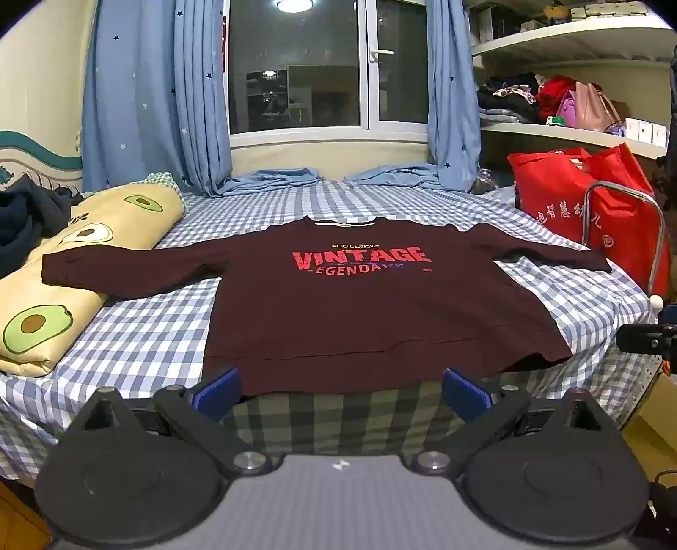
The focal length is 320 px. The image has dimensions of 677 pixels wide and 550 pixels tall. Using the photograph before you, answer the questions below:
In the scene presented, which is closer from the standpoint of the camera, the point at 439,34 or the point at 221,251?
the point at 221,251

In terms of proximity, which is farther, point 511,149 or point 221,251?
point 511,149

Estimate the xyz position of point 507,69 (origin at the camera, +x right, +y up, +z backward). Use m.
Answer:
(1.041, 1.432, -1.411)

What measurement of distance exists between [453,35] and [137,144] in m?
1.849

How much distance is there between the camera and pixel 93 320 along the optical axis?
0.451 m

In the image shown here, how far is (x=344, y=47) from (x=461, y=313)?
1.838 meters

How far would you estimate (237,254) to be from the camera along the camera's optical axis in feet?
2.147

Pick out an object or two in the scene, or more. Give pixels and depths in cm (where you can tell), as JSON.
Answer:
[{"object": "avocado-print pillow", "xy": [63, 291]}, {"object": "blue checked bed", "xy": [148, 334], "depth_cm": 42.2}, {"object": "red bag", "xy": [593, 203], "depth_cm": 64.2}, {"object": "dark maroon long-sleeved shirt", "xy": [360, 313], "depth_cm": 45.1}]

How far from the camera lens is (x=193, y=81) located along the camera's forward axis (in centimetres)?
114.3

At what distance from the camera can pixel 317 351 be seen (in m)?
0.385

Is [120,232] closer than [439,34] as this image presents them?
Yes

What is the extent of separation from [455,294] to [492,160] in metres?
1.562

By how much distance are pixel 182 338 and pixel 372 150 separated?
5.241ft

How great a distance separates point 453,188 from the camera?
4.725ft

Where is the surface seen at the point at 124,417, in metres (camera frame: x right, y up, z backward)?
(-0.061, -0.034, -0.067)

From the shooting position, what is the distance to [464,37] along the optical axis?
46.99 inches

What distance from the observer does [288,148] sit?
1.594 meters

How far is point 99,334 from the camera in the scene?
41.1 centimetres
